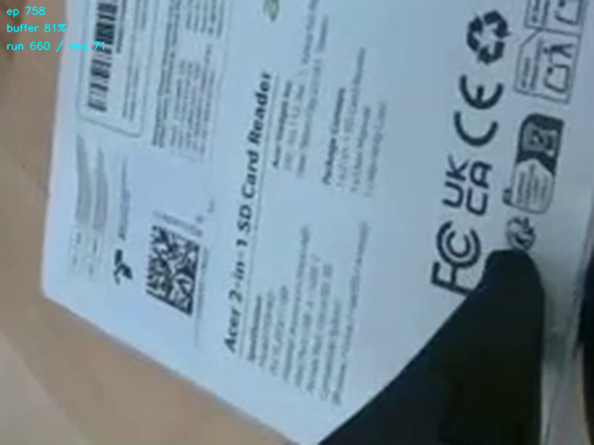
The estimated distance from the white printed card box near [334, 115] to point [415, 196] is 1.8 cm.
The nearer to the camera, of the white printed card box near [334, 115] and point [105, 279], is the white printed card box near [334, 115].
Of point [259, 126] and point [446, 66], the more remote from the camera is point [259, 126].
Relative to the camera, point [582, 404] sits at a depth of 10.0 cm.
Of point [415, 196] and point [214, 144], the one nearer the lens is point [415, 196].
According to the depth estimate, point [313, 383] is 12.7 cm from the camera.
